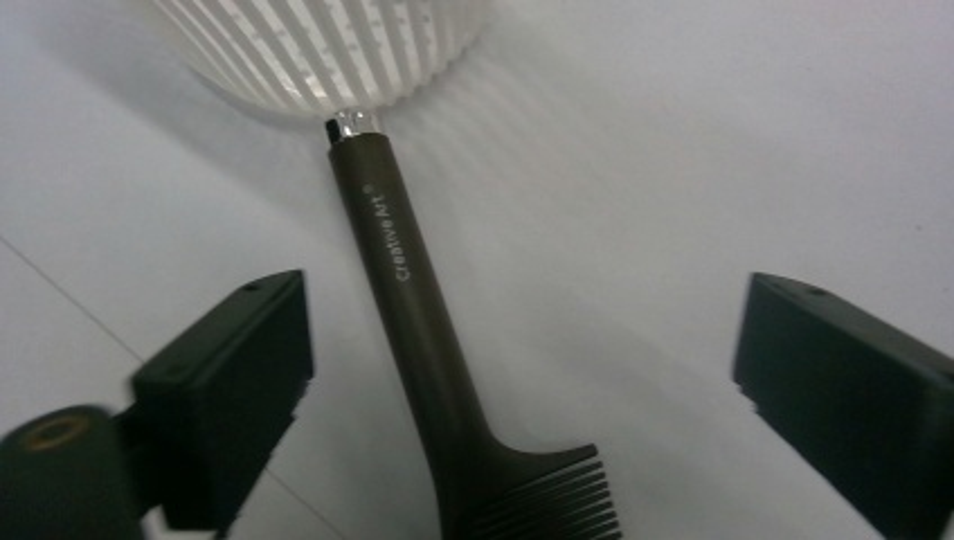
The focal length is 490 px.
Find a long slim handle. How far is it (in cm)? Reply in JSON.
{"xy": [426, 347], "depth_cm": 13.3}
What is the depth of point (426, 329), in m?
0.134
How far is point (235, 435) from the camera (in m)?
0.069
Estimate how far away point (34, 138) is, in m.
0.168
